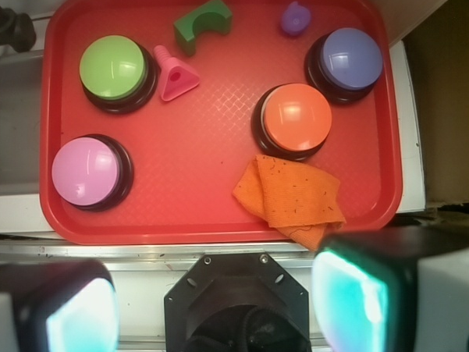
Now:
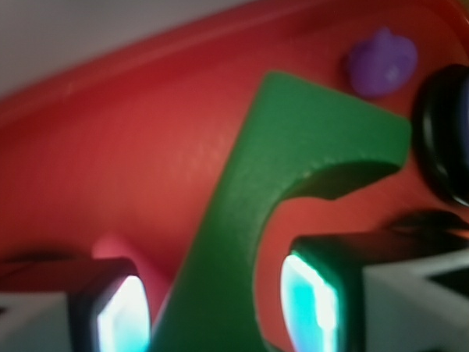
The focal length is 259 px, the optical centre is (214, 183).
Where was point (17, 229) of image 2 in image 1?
[134, 32]
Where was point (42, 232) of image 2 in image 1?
[143, 36]
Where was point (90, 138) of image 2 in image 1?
[177, 11]
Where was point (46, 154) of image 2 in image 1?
[158, 10]
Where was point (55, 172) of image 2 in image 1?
[158, 17]
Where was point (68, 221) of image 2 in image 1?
[155, 36]
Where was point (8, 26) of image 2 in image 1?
out of view
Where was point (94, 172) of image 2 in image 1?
[173, 23]
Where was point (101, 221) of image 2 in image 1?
[167, 40]
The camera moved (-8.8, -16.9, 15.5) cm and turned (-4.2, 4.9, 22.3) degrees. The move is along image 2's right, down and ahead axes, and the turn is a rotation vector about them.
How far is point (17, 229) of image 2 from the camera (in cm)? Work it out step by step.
Same point in image 1: (134, 32)
Lens distortion: too large to triangulate
Estimated depth ≈ 11.9 cm
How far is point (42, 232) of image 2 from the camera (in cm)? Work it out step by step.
Same point in image 1: (143, 36)
Lens distortion: too large to triangulate
Estimated depth ≈ 12.0 cm
